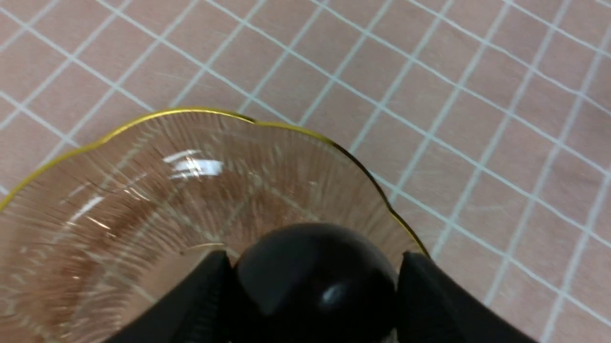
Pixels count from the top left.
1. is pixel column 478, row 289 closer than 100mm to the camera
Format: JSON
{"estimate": false}
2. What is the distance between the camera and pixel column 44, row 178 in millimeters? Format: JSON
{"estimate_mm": 244}
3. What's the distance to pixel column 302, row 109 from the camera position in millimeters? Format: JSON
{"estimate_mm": 362}
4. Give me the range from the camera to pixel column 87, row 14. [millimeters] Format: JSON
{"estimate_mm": 374}
